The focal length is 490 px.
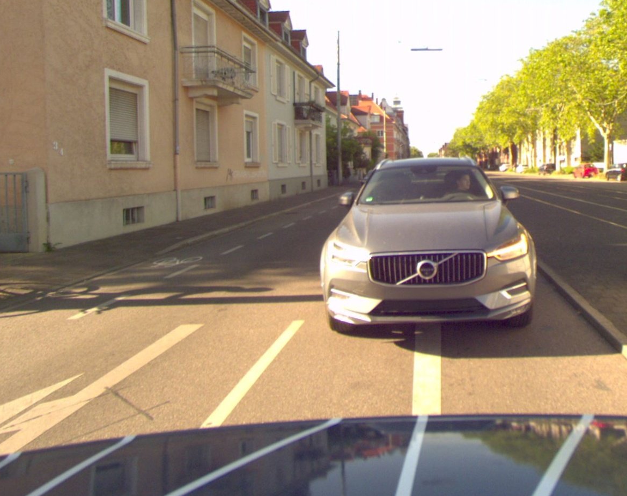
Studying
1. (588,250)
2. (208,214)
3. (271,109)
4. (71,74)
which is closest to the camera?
(588,250)

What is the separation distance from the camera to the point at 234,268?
928cm

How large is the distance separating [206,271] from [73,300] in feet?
6.38

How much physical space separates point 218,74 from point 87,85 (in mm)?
5178

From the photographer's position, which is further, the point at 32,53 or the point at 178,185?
the point at 178,185

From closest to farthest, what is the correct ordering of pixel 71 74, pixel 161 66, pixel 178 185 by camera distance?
pixel 71 74 < pixel 161 66 < pixel 178 185

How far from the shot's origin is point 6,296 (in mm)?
8181

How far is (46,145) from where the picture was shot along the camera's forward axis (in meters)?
10.6

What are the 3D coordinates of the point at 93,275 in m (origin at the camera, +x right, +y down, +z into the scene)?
(-3.52, 0.37, 9.39)

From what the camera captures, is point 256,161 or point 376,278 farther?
point 256,161

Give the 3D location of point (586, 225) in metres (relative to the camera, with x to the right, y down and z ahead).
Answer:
(6.43, -0.43, 10.52)

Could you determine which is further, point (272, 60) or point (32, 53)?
point (272, 60)

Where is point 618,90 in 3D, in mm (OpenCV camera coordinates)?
(24711, -12437, 34202)

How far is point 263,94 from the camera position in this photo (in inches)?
865

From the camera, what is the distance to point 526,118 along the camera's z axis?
6503 cm

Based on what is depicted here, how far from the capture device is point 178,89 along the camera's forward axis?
14970mm

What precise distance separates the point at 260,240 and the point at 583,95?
3560 centimetres

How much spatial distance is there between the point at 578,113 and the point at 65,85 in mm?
53633

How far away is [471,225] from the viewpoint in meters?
4.53

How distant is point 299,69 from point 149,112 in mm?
15511

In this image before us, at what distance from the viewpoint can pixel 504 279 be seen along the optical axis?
3866 mm

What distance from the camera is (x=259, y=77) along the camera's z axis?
69.9 feet

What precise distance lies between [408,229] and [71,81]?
30.2ft
